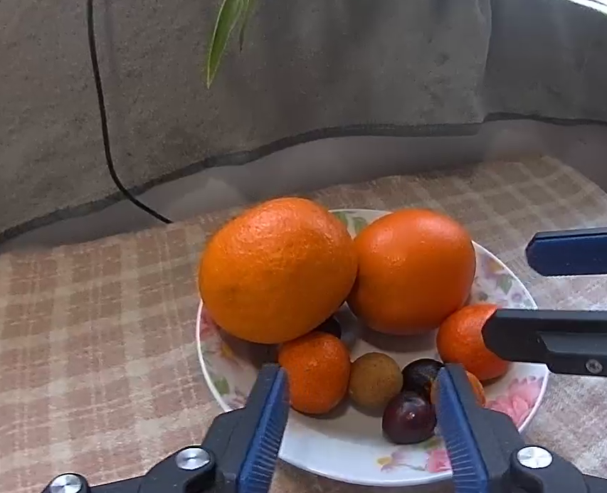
1. Point to a dark plum, then give the depth in inches. Write none for anything that's not in the picture.
(409,417), 6.7 in
2. Say which is more distant from the camera: the grey cloth-covered ledge at (159,89) or the point at (211,188). Write none for anything that's not in the picture.
The point at (211,188)
3. Distance of the point at (60,341) relative to the brown longan at (376,380)? Write none for anything that's not in the picture.
7.2 in
4. What depth does the camera see the floral plate at (344,448) at? Write none for anything that's not in the picture.
6.6 in
